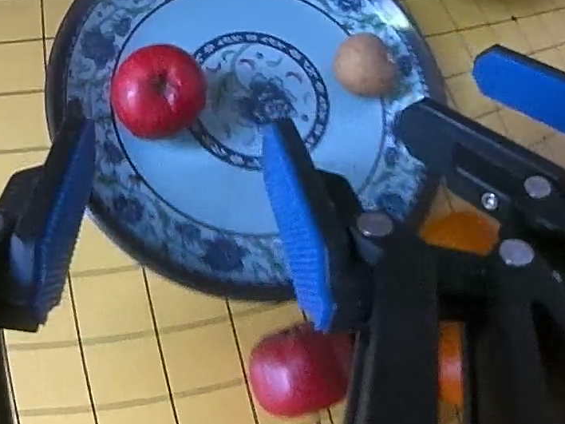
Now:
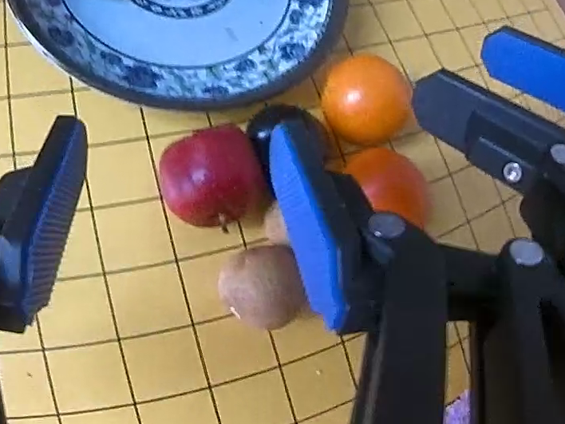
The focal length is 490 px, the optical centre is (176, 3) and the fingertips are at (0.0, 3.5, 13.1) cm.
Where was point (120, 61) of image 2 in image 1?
[198, 234]
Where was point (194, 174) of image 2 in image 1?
[289, 374]
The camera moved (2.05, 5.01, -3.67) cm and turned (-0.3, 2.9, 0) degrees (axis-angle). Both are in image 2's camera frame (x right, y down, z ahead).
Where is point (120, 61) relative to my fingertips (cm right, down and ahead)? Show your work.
Same point in image 1: (198, 234)
Lens distortion: too large to triangulate
Depth ≈ 17.7 cm
Right of the camera = (x - centre x) * depth / focal length = (120 - 176) * 17.7 / 490 = -2.0 cm
Down from the camera = (y - centre y) * depth / focal length = (61 - 3) * 17.7 / 490 = 2.1 cm
Offset = (right, down, depth) - fingertips = (-2.0, 2.1, 17.7) - (0.0, 3.5, 13.1) = (-2.0, -1.4, 4.6) cm
Would the fingertips close on that exact spot? no
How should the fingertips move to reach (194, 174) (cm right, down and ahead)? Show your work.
Same point in image 1: (289, 374)
Lens distortion: too large to triangulate
Depth ≈ 13.5 cm
Right of the camera ≈ 0.5 cm
Down from the camera ≈ 4.9 cm
Offset = (right, down, depth) - fingertips = (0.5, 4.9, 13.5) - (0.0, 3.5, 13.1) = (0.5, 1.4, 0.4) cm
Would the fingertips close on that exact spot? maybe
